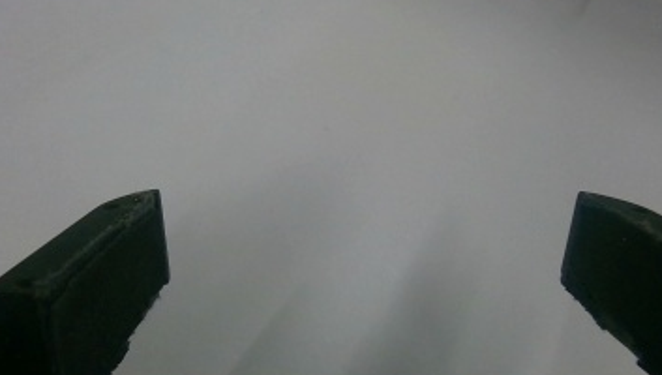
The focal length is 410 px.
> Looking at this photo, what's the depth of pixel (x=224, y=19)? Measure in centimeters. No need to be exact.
Close to 24 centimeters.
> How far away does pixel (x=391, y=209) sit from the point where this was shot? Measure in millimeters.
Roughly 170 millimeters from the viewpoint.
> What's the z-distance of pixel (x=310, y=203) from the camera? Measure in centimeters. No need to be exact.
It's roughly 17 centimeters from the lens.
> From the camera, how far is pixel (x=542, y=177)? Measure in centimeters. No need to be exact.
I'd estimate 19 centimeters.
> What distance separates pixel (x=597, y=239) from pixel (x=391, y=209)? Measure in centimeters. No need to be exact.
Around 9 centimeters.
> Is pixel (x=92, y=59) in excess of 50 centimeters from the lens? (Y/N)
N
